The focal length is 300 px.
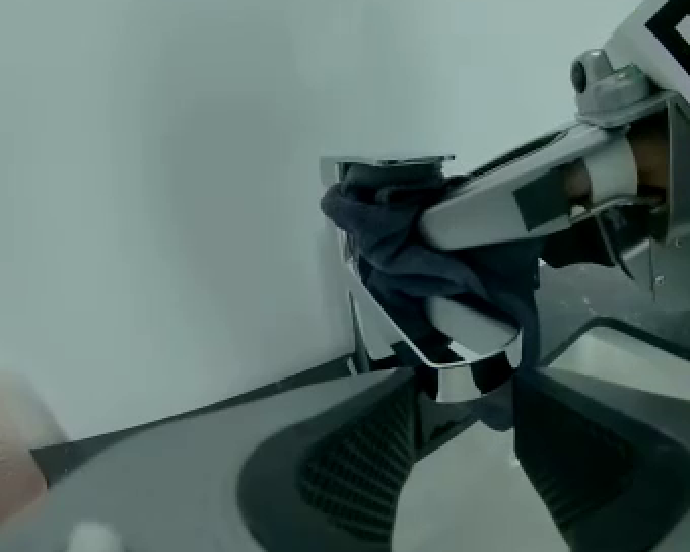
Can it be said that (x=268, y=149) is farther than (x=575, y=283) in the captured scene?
No

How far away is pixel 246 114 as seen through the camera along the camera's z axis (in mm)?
193

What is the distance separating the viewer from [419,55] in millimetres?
212

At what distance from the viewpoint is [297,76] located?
0.634ft

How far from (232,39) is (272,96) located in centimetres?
4.6

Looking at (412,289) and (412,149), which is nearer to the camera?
(412,289)

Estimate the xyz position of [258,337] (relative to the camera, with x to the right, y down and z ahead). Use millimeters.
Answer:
(-66, 47, 247)

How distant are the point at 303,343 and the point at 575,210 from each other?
0.222 meters

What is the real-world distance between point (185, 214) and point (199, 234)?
16 mm

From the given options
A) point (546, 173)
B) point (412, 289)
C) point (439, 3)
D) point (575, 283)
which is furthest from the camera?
point (575, 283)

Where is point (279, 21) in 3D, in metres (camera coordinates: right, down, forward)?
(-0.058, -0.167, 0.175)

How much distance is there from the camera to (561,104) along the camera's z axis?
0.916 feet

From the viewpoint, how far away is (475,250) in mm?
130

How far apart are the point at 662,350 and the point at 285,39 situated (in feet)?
1.308

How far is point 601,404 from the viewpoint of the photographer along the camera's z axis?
0.064 m

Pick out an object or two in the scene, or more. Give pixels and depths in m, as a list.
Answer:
- dark blue cloth (415, 252): 0.141 m

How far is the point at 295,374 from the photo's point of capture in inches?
10.22

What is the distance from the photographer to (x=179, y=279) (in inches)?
8.41
